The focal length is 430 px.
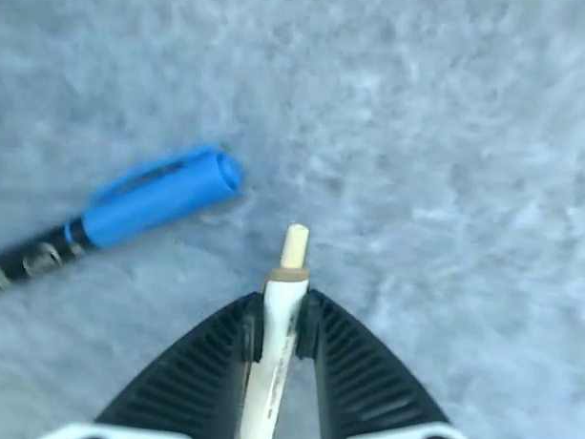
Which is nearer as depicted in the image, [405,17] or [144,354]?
[405,17]

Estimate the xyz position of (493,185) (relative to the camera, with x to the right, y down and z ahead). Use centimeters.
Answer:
(5.2, -0.9, 11.0)

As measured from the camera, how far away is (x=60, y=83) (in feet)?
0.367

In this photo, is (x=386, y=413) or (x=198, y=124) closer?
(x=386, y=413)

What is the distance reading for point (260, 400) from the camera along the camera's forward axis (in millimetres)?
128

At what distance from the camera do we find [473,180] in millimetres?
110

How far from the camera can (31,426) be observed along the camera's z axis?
0.157 meters

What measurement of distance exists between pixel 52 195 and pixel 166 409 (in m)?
0.073

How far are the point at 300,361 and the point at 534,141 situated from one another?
0.086m

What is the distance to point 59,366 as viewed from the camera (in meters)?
0.146

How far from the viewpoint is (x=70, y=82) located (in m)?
0.111

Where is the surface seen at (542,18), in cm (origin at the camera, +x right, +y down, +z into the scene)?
(5.6, -4.5, 9.6)

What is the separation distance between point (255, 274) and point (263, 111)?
0.046 meters

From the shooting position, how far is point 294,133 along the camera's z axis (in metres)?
0.110

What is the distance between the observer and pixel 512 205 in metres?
0.112

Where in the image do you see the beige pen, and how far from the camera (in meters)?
(293,252), 0.121 meters

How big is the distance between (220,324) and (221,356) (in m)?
0.012

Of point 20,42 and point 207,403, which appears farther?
point 20,42
